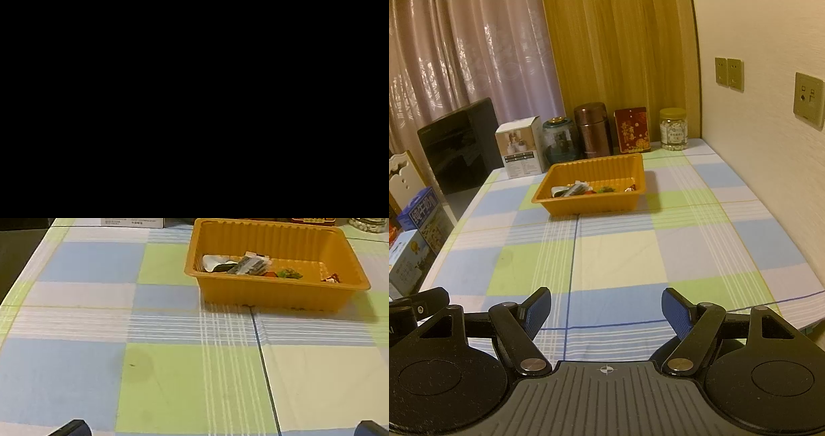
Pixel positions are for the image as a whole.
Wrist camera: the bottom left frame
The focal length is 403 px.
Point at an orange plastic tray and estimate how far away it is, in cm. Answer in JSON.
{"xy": [331, 240], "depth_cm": 71.1}
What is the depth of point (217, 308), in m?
0.603
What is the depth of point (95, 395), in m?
0.443
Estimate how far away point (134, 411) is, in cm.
43.1
